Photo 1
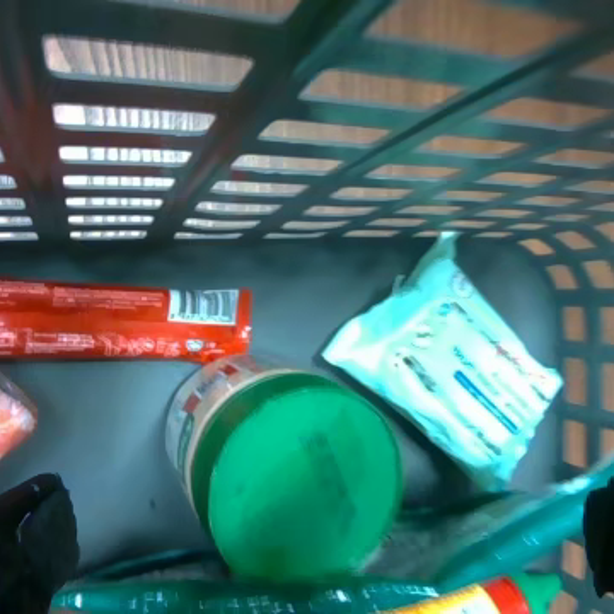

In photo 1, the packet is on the right.
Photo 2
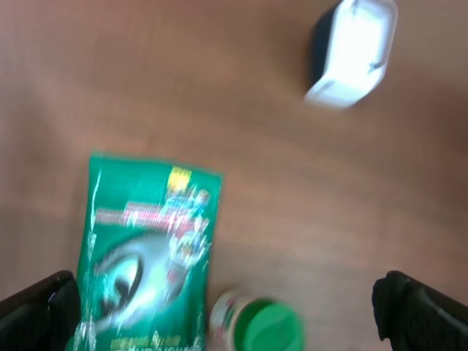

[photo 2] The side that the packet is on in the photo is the left.
